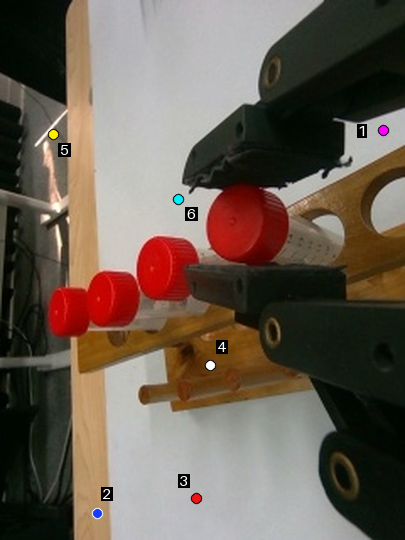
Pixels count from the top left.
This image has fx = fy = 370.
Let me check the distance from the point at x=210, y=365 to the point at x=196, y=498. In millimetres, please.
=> About 96 millimeters
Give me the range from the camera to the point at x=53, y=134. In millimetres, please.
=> About 2024 millimeters
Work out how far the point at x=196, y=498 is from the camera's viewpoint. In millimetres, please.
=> About 256 millimeters
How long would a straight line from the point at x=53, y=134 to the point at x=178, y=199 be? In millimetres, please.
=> About 2019 millimeters
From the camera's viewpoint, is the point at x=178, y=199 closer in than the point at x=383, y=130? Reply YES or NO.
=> NO
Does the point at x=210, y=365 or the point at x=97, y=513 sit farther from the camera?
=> The point at x=97, y=513
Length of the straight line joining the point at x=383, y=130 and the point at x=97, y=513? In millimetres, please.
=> About 405 millimeters
